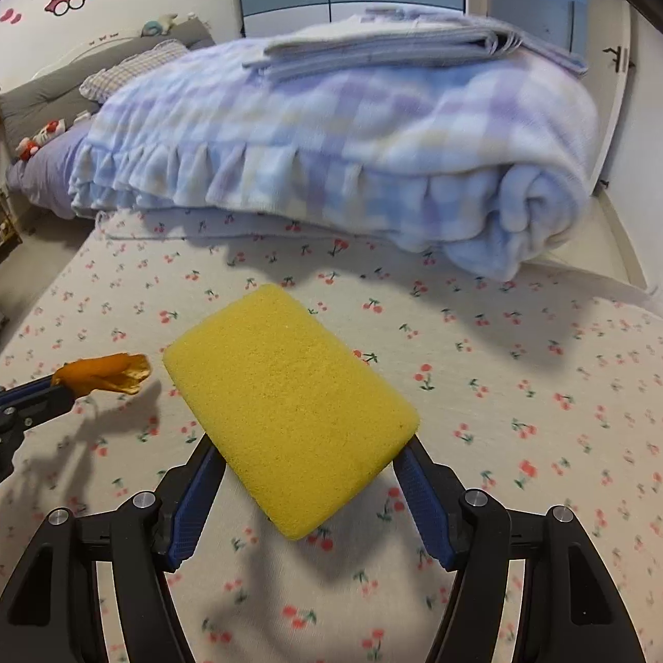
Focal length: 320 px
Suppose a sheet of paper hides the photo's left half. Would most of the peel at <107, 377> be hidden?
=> yes
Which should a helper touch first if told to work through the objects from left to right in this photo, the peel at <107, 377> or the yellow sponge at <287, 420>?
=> the peel
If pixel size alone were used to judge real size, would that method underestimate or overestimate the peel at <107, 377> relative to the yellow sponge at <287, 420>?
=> underestimate
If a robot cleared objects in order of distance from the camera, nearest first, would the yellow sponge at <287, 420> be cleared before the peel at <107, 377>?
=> yes
